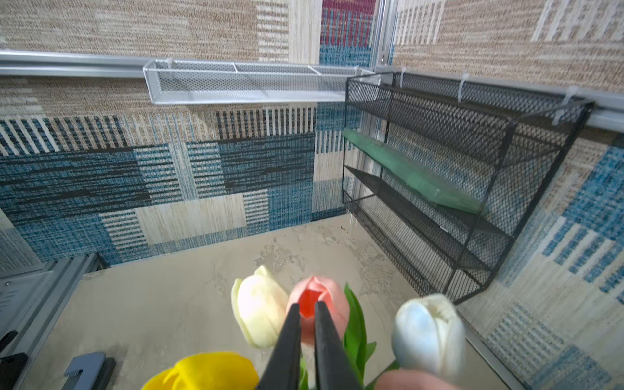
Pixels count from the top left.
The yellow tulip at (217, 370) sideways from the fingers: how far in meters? 0.036 m left
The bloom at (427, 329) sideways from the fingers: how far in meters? 0.060 m right
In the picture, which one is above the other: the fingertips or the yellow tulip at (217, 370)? the fingertips
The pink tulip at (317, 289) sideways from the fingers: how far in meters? 0.004 m right
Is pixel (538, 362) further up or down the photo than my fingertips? down
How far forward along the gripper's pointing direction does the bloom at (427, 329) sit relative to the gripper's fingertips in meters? 0.008 m
